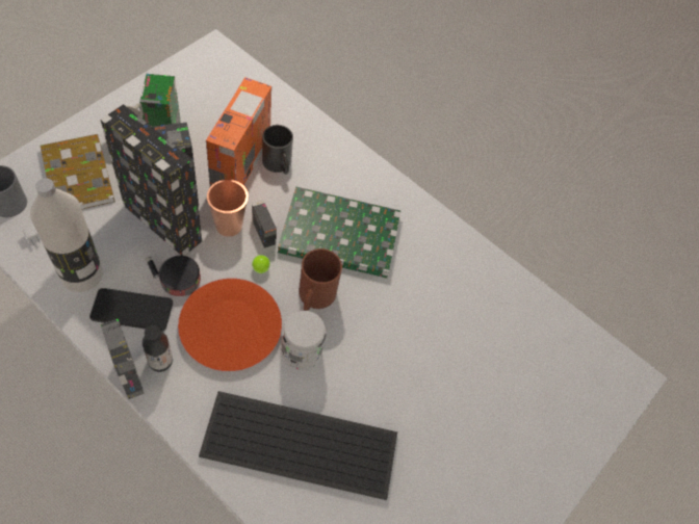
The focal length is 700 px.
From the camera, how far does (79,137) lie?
5.341 feet

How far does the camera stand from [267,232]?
150.3 cm

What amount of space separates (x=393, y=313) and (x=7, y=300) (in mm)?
1480

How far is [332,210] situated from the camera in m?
1.59

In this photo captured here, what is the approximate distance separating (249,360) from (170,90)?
0.62 meters

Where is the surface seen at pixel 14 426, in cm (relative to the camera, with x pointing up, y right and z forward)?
(-50.2, -102.2, 211.7)

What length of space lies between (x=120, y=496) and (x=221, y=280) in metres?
0.95

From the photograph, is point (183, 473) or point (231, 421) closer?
point (231, 421)

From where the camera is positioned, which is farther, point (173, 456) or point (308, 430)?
point (173, 456)

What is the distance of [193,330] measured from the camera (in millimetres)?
1425

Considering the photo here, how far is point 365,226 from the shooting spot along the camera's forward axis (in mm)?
1584

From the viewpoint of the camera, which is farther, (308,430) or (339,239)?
(339,239)

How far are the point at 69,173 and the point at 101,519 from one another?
1.05 m

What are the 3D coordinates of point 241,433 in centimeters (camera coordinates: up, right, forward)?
(-32.3, -20.3, 132.2)

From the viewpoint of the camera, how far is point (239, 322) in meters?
1.45

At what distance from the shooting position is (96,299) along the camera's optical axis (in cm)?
143.4

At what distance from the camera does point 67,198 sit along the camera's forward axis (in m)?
1.25
